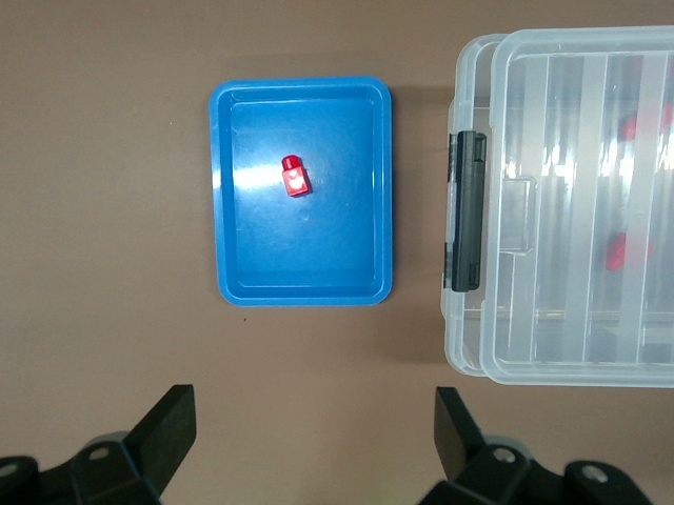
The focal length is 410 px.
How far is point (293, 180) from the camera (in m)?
0.61
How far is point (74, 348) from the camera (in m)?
0.67
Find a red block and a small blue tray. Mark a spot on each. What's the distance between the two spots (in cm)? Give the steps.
Red block: at (294, 177), depth: about 60.5 cm
Small blue tray: at (226, 189), depth: about 61.7 cm
Offset in the image plane: about 10.5 cm
Depth offset = 61.7 - 60.5 = 1.2 cm
Total distance = sqrt(offset in the image plane^2 + depth offset^2) = sqrt(10.5^2 + 1.2^2) = 10.6 cm
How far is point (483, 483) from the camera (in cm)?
9.2
